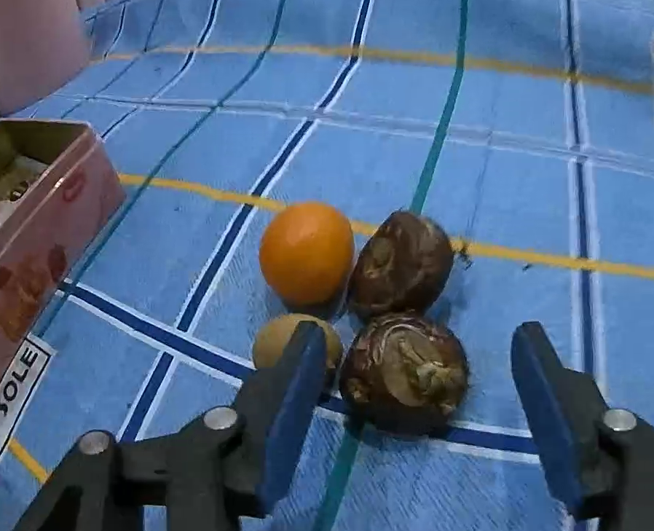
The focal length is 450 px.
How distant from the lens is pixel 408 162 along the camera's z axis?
0.221 meters

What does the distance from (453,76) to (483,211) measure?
0.127 m

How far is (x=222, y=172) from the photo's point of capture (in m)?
0.238

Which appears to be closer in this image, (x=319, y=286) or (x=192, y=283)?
(x=319, y=286)

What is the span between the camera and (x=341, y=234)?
164 millimetres

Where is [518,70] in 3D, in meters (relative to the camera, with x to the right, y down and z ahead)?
(0.124, -0.129, 0.256)

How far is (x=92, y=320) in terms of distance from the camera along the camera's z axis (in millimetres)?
186

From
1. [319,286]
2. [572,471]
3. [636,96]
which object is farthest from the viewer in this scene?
[636,96]

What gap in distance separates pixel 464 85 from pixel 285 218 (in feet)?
0.546

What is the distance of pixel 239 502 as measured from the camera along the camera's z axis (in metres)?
0.070

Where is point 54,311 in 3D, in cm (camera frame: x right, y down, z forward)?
(-13.8, 2.6, 19.4)

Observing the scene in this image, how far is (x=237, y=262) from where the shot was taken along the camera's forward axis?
0.636 feet

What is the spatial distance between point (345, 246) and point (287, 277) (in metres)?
0.024

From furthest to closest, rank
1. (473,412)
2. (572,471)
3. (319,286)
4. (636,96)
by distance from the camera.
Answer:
(636,96), (319,286), (473,412), (572,471)

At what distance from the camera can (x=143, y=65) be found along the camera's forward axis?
372 millimetres

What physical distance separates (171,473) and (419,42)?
11.93 inches

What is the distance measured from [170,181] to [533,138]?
0.674ft

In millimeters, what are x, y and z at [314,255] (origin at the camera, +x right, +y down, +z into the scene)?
(-5, -4, 159)

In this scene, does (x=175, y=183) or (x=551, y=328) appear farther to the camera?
(x=175, y=183)

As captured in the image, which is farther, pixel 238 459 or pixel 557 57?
pixel 557 57

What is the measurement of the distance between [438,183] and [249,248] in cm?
9.4

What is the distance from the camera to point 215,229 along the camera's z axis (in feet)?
0.686

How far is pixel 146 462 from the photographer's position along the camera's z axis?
7.7 centimetres
